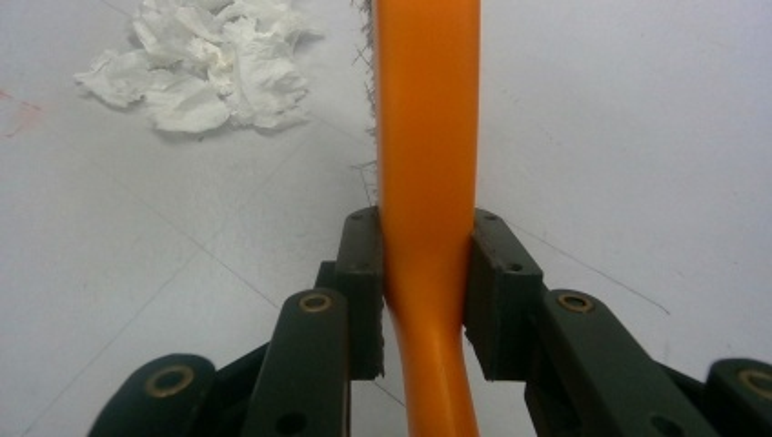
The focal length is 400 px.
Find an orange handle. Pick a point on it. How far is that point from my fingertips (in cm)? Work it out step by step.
Where the fingertips would meet: at (416, 241), depth ≈ 11.2 cm
Orange handle: at (426, 30), depth ≈ 7.9 cm
Ahead = object depth - fingertip depth = 7.9 - 11.2 = -3.3 cm
Right of the fingertips ≈ 0.0 cm
Down from the fingertips ≈ -4.4 cm
Straight-line distance = √(ahead² + right² + down²) = √((-3.3)² + 0.0² + (-4.4)²) = 5.5 cm
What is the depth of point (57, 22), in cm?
27.5
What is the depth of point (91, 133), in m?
0.225
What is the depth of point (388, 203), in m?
0.089
